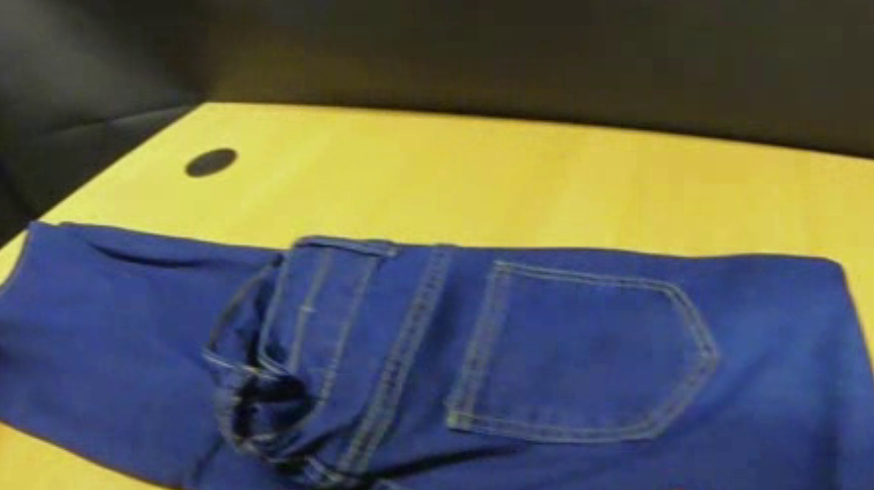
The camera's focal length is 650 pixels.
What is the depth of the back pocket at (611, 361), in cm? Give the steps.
Real size ≈ 13.2 cm
Edge pixels: (468, 345), (710, 373)
Size in pixels = √((710 - 468)² + (373 - 345)²) = 244 px
Depth = focal length × real size / size in pixels = 650 × 13.2 / 244 = 35.2 cm
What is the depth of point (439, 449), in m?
0.30
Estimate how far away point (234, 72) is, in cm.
64.6
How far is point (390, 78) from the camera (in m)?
0.61
